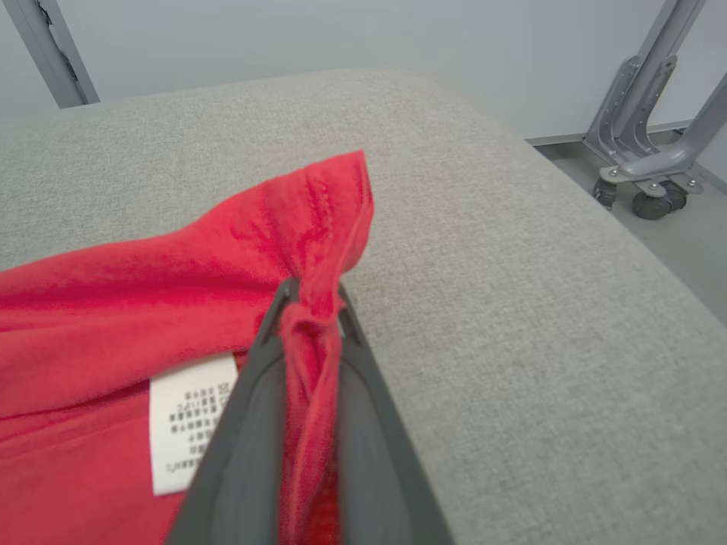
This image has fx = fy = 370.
Between the red garment at (97, 303) and point (230, 61), the one more in the foreground is the red garment at (97, 303).
Of point (472, 348) and point (129, 89), nearest the camera position is point (472, 348).
Looking through the camera, point (513, 292) is about 181 millimetres away.
A straight line from point (472, 348) to the red garment at (97, 303) would be 145 millimetres long.
